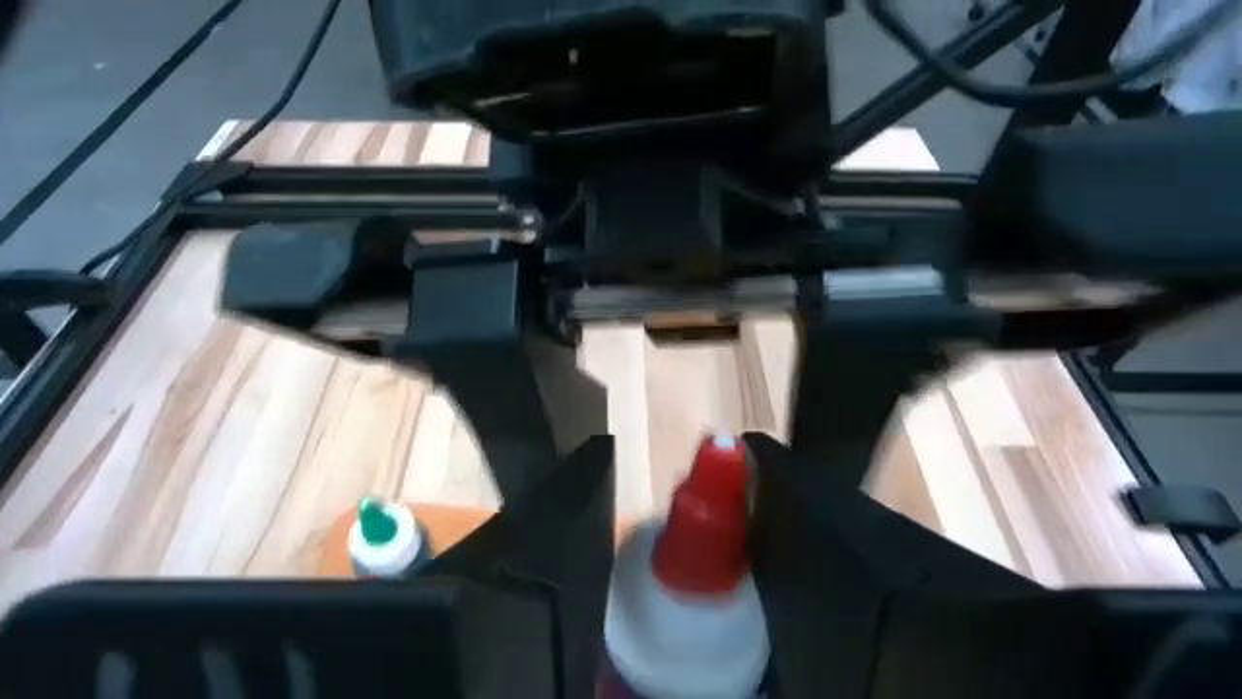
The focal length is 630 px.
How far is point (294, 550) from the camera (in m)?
0.36
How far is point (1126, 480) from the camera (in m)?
0.41
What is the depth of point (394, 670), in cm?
3.5
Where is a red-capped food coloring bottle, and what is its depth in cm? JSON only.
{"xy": [684, 620], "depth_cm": 9.3}
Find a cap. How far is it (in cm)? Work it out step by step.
Location: (701, 564)
Opposite edges: (670, 514), (748, 514)
Apparent span = 748 − 670 = 78 px
Actual span ≈ 1.1 cm
Depth = focal length × actual span ÷ apparent span = 630 × 1.1 ÷ 78 = 8.9 cm
